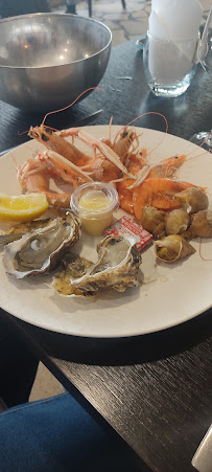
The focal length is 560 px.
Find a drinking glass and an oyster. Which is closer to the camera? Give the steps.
Drinking glass: pixel (169, 65), depth ≈ 81.8 cm
Oyster: pixel (41, 247), depth ≈ 62.8 cm
Depths: 62.8 < 81.8
Closer to the camera: oyster
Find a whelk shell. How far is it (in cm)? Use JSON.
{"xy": [172, 248], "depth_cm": 61.0}
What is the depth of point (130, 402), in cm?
52.2
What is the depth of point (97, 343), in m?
0.562
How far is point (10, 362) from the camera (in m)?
0.730
